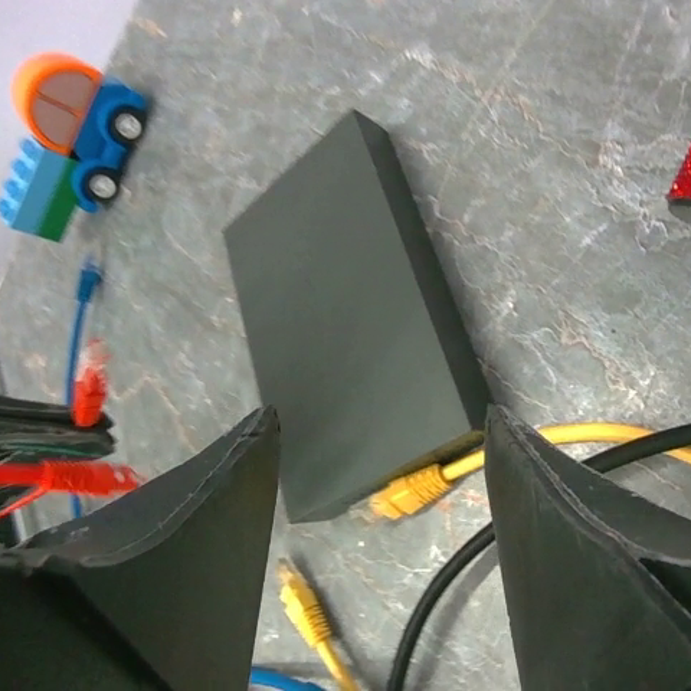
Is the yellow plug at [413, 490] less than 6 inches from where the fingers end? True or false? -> true
